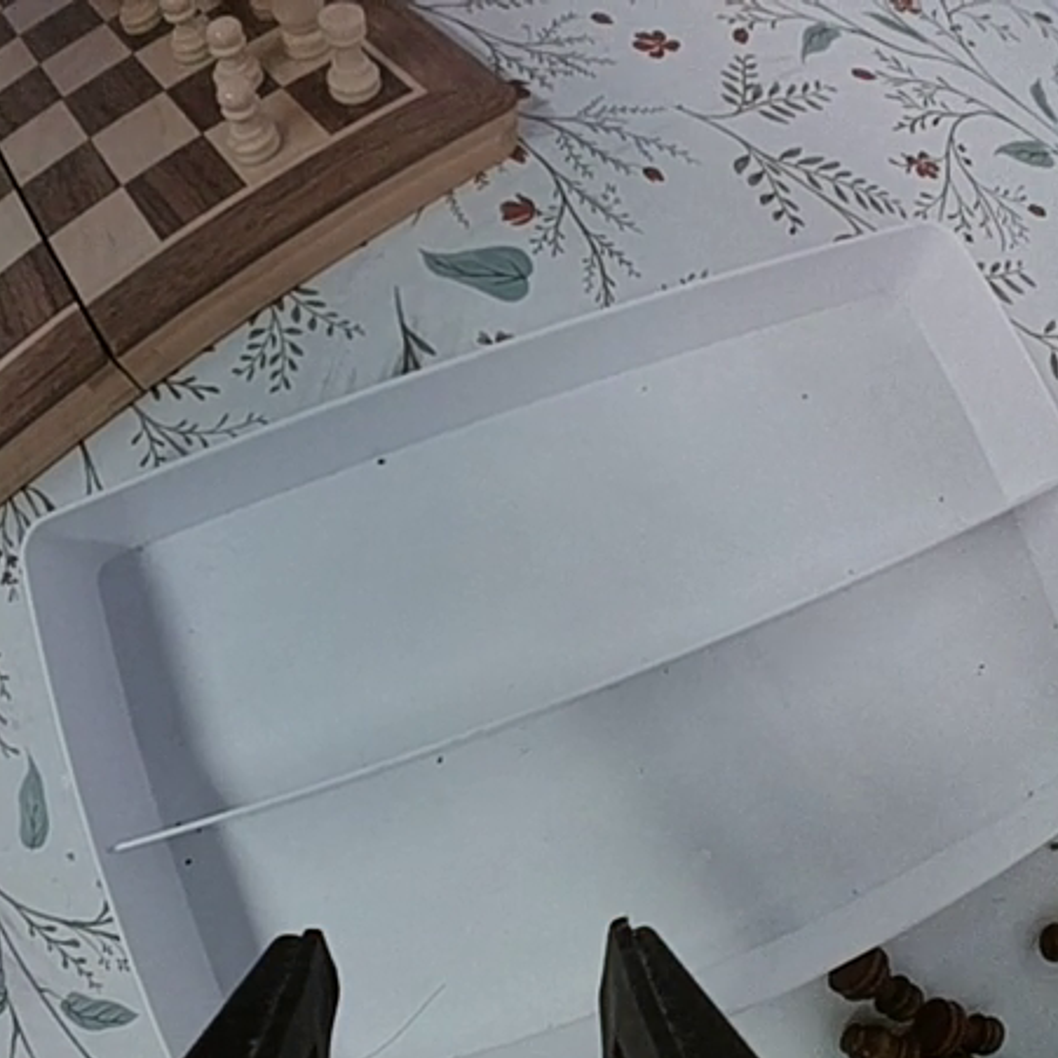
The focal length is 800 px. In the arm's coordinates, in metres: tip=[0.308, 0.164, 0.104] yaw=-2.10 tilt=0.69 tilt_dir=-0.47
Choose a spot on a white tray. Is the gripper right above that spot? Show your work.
White tray: at (707, 611)
Spot straight below the gripper: (480, 866)
Error right in the image ≈ 0.060 m
Error up in the image ≈ 0.062 m
Image right, in the arm's axes = (cos(yaw), sin(yaw)) = (cos(-2.10), sin(-2.10)) = (-0.505, -0.863)
Image up, in the arm's axes = (-sin(yaw), cos(yaw)) = (0.863, -0.505)
Move = error right * image right + error up * image up = 0.060 * (-0.505, -0.863) + 0.062 * (0.863, -0.505) = (0.023, -0.083) m
Target = tip + move = (0.308, 0.164) + (0.023, -0.083) = (0.331, 0.081) m
Length of the move = sqrt(0.023^2 + (-0.083)^2) = 0.086 m
Lined up (within 0.02 m)? 0.086 >= 0.02, so no
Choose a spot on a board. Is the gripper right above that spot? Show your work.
Board: at (22, 209)
Spot straight below the gripper: (480, 866)
Error right in the image ≈ -0.139 m
Error up in the image ≈ 0.192 m
Image right, in the arm's axes = (cos(yaw), sin(yaw)) = (cos(-2.10), sin(-2.10)) = (-0.505, -0.863)
Image up, in the arm's axes = (-sin(yaw), cos(yaw)) = (0.863, -0.505)
Move = error right * image right + error up * image up = -0.139 * (-0.505, -0.863) + 0.192 * (0.863, -0.505) = (0.236, 0.023) m
Target = tip + move = (0.308, 0.164) + (0.236, 0.023) = (0.544, 0.187) m
Length of the move = sqrt(0.236^2 + 0.023^2) = 0.237 m
Lined up (within 0.02 m)? 0.237 >= 0.02, so no
